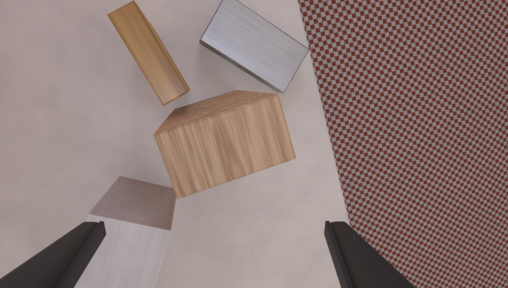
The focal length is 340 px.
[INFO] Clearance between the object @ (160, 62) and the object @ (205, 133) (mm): 8
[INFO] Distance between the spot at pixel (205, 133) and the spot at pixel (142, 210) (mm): 107
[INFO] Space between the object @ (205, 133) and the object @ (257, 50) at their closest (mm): 16
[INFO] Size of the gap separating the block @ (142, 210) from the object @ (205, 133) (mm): 39
